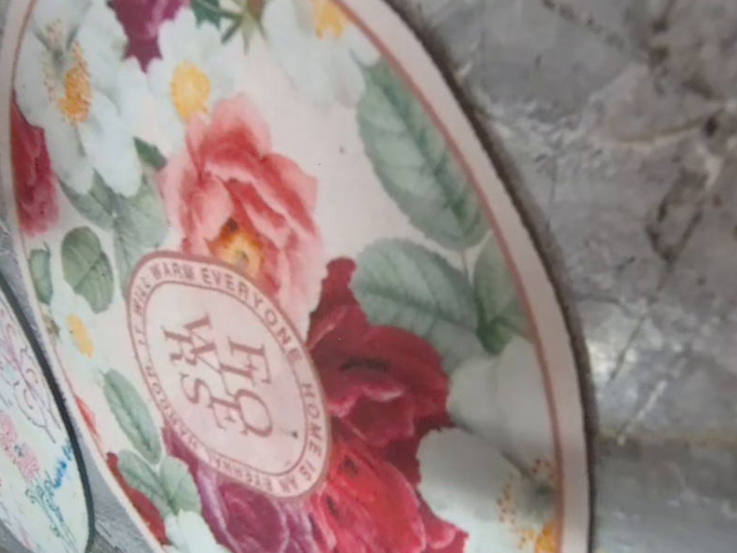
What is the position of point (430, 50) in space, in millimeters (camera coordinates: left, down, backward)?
(-9, -29, -89)

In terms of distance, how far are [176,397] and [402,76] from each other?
0.110 meters

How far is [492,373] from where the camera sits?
98mm

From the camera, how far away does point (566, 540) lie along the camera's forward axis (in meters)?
0.097

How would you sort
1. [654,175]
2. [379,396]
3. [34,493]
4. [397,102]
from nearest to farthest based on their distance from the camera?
[654,175]
[397,102]
[379,396]
[34,493]

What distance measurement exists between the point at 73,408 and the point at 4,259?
0.049 metres

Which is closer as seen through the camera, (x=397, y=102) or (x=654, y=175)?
(x=654, y=175)

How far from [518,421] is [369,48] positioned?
0.189 ft

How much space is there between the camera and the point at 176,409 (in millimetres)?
173

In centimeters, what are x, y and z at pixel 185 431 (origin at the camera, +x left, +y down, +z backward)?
(4.7, 3.9, -17.3)

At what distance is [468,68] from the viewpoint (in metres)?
0.086

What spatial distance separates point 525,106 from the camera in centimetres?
8.2

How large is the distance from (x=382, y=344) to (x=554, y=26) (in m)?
0.058

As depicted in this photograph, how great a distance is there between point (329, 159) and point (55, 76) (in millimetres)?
85

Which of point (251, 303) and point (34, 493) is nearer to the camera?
point (251, 303)

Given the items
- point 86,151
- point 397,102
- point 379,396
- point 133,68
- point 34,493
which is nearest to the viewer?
point 397,102

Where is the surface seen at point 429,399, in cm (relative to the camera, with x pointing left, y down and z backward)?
(-1.1, 2.0, -10.9)

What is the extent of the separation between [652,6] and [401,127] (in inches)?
1.55

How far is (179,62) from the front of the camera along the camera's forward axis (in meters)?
0.127

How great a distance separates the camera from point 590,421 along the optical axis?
88 mm

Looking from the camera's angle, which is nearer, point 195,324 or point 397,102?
point 397,102

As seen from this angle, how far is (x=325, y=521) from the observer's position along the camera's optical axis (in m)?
0.142

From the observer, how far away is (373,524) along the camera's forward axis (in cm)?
13.1
